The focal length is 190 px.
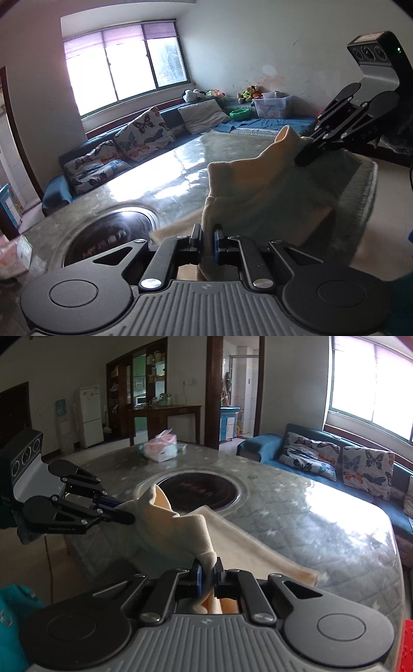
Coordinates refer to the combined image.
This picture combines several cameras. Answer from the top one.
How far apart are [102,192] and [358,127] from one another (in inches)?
25.83

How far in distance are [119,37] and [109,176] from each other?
235.5 cm

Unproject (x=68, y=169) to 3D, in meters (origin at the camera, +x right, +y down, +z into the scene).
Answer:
(-1.412, -0.129, 1.565)

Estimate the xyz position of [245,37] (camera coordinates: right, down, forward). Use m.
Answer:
(0.498, -1.892, 1.953)

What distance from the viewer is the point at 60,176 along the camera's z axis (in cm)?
148.5

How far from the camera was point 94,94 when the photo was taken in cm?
227.9

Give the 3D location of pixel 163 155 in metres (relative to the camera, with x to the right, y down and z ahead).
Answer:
(-0.169, -0.105, 0.729)

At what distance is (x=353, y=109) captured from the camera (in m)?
0.165

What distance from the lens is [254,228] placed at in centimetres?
15.7

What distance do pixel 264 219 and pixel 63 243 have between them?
0.461 m

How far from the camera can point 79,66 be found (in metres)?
1.963

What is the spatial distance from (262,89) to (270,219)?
2.517 metres

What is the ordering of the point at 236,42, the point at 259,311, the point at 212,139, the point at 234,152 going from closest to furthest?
1. the point at 259,311
2. the point at 234,152
3. the point at 212,139
4. the point at 236,42

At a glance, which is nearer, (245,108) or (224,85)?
(245,108)

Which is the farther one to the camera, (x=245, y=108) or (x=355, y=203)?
(x=245, y=108)

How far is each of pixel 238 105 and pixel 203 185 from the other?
7.557 feet

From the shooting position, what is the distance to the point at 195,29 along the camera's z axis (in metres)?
2.405

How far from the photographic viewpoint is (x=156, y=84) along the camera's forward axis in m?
2.843

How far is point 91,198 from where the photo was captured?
0.543 metres

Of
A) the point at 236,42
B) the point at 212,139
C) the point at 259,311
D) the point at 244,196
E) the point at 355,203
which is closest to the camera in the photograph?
the point at 259,311

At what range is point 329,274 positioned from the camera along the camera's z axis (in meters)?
0.057

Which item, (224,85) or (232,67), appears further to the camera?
(224,85)

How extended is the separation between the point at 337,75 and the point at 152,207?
2.107 metres
